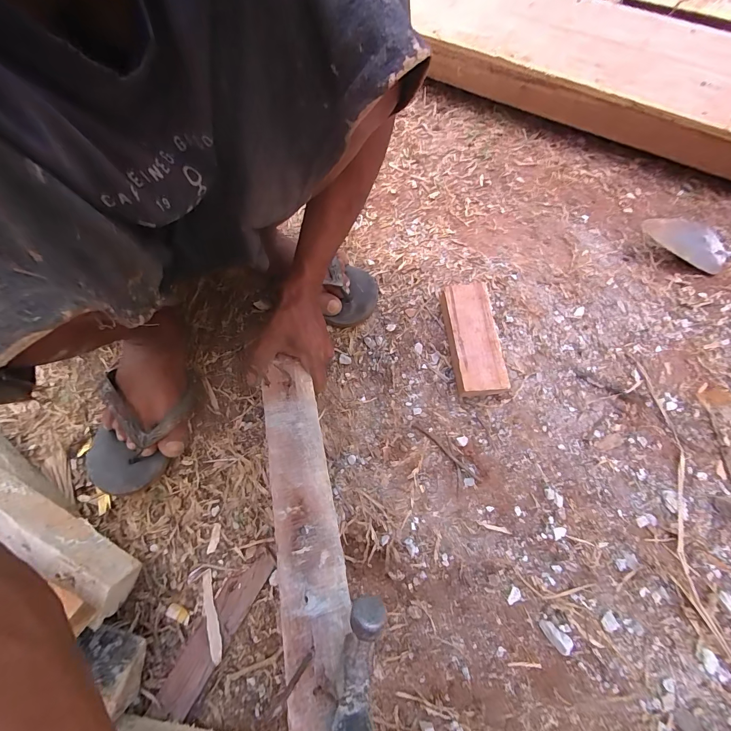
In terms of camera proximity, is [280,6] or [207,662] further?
[207,662]

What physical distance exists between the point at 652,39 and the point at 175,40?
76.0 centimetres

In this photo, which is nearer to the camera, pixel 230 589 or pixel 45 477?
pixel 230 589

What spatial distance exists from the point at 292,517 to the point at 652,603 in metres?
0.368

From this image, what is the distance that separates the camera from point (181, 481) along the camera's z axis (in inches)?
15.96

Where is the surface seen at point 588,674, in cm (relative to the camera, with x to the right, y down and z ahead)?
(21.0, 29.2, 30.5)

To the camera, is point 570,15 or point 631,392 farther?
point 570,15

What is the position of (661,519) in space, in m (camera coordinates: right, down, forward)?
(0.320, 0.166, 0.350)

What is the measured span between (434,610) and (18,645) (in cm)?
33.2

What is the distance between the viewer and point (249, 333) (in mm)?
478

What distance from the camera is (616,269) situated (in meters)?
0.502

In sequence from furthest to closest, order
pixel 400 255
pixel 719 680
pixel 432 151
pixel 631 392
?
1. pixel 432 151
2. pixel 400 255
3. pixel 631 392
4. pixel 719 680

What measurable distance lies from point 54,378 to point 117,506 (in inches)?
9.06

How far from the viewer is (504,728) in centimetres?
29.7

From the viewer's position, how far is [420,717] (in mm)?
299

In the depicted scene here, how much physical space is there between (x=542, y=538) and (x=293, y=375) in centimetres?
32.6

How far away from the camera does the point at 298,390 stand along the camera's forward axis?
0.362m

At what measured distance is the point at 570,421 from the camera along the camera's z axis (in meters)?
0.402

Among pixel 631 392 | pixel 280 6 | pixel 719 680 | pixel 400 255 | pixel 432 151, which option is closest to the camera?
pixel 280 6

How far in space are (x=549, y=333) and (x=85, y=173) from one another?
0.504 metres

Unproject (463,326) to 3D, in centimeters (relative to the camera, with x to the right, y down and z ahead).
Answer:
(12.8, -5.0, 42.1)

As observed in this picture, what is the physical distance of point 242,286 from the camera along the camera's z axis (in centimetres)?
51.1

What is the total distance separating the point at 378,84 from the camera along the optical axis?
0.483 ft
